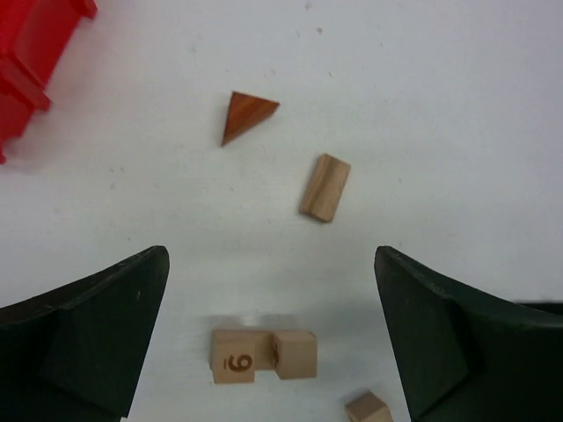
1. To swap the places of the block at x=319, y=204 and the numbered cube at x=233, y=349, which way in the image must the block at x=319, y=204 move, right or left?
Left
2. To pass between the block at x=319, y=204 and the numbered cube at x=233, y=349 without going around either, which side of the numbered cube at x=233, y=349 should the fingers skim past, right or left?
Right
